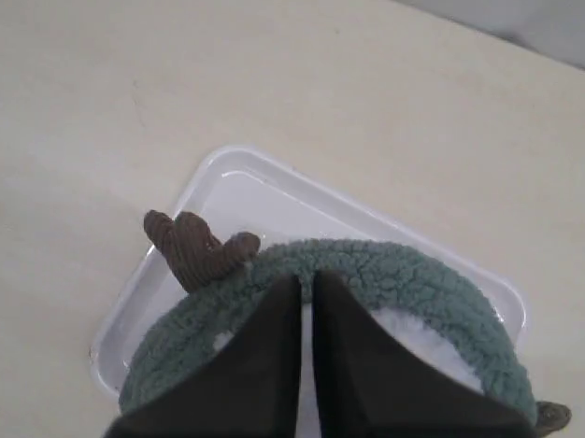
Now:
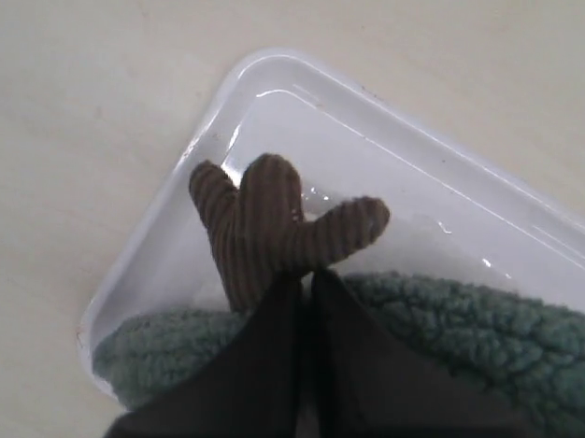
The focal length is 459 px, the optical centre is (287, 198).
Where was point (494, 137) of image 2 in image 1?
[385, 198]
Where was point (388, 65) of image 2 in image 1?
[310, 153]
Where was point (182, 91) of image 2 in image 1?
[170, 175]
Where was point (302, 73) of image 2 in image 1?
[252, 160]
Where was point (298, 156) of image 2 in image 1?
[251, 216]
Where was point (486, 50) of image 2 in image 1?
[373, 142]
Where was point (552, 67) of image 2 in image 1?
[418, 151]
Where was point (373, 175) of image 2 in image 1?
[304, 226]
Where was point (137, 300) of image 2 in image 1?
[136, 326]
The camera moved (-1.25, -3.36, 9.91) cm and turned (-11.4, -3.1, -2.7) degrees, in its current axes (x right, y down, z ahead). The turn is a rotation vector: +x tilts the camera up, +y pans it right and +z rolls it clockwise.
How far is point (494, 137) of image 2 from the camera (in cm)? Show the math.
In image 1: (385, 198)
Lens distortion: small
With the camera's turn undone = (385, 198) rotated by (11.4, 3.1, 2.7) degrees = (416, 110)
Parallax in x = 416 - 494 = -78 px
Pixels from centre = 416 - 287 = 129 px
Depth = (focal length * move right - pixels from centre * move ahead) / parallax = (459 * (-1.25) - 129 * 9.91) / (-78) = (-573.75 - 1278.39) / (-78) = -1852.14 / (-78) = 23.7 cm
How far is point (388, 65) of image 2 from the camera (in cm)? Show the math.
In image 1: (310, 153)
Lens distortion: small
With the camera's turn undone = (310, 153) rotated by (11.4, 3.1, 2.7) degrees = (341, 59)
Parallax in x = 341 - 388 = -47 px
Pixels from centre = 341 - 287 = 54 px
Depth = (focal length * move right - pixels from centre * move ahead) / parallax = (459 * (-1.25) - 54 * 9.91) / (-47) = (-573.75 - 535.14) / (-47) = -1108.89 / (-47) = 23.6 cm
